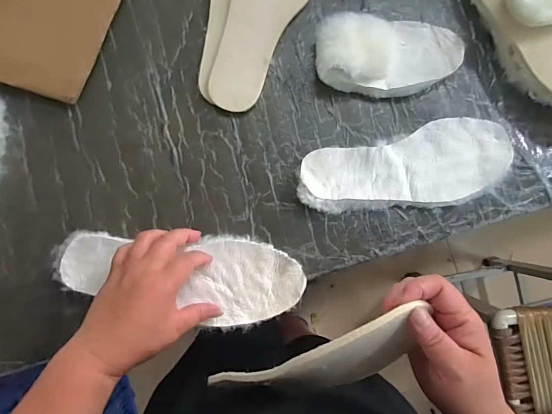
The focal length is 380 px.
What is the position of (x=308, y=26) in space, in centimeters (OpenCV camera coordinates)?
(4.4, -23.6, 47.7)

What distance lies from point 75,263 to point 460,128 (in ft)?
1.548

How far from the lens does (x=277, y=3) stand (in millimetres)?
463

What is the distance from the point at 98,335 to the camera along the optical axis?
35.9 centimetres

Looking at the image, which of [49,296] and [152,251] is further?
[49,296]

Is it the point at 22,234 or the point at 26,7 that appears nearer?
the point at 22,234

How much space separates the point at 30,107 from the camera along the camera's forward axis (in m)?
0.486

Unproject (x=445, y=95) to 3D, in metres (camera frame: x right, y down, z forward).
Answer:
(0.222, -0.146, 0.459)

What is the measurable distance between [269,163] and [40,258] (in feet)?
0.918

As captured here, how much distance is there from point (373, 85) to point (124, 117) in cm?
30.7

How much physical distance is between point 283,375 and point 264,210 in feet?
0.665

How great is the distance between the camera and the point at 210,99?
469 millimetres

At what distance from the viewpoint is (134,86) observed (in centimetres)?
48.4

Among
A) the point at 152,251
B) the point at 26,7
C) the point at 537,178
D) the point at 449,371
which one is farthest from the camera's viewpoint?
the point at 26,7

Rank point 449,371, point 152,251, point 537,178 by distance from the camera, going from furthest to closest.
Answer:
point 537,178 → point 152,251 → point 449,371

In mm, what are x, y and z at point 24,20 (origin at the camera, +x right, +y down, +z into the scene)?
(-320, -243, 522)

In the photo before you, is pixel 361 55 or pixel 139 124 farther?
pixel 139 124

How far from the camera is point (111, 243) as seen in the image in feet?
1.501

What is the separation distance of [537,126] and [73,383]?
572mm

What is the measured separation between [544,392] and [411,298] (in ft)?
1.796

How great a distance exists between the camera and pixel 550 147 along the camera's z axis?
0.445 meters

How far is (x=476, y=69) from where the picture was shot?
46.0 cm

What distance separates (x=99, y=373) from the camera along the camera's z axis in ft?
1.135
